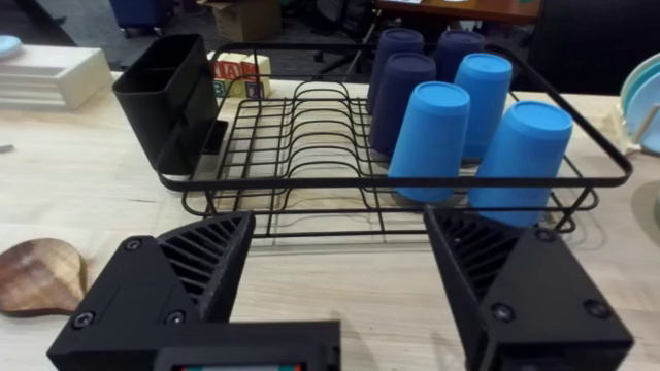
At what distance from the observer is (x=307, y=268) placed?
346 mm

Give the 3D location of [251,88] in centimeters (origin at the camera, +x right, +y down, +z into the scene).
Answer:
(-12.9, -14.2, 58.4)

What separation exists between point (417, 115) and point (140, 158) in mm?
344

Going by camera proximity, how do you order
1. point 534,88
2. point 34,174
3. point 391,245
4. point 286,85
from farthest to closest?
point 534,88, point 286,85, point 34,174, point 391,245

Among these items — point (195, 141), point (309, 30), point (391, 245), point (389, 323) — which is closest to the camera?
point (389, 323)

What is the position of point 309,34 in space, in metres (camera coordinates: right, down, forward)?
(-0.214, -1.269, 3.286)

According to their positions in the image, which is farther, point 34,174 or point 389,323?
point 34,174

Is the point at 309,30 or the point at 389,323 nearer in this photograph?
the point at 389,323

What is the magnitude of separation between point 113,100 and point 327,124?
0.337m

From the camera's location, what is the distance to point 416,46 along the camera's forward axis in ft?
1.478

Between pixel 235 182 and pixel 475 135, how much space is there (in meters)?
0.283

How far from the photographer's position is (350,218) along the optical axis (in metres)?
0.396

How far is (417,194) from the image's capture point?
38.3cm

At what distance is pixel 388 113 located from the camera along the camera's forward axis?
1.374ft

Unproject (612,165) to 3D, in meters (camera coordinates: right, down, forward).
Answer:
(0.349, -0.018, 0.474)

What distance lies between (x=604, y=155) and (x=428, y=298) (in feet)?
1.130

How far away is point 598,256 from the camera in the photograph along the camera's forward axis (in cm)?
36.1

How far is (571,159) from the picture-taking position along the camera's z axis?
48.2 cm

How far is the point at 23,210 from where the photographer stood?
39.9 centimetres

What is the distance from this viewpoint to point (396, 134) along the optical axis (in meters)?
0.425

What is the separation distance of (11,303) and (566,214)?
0.471 meters

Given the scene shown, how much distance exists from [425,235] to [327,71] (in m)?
2.365

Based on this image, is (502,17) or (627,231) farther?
(502,17)
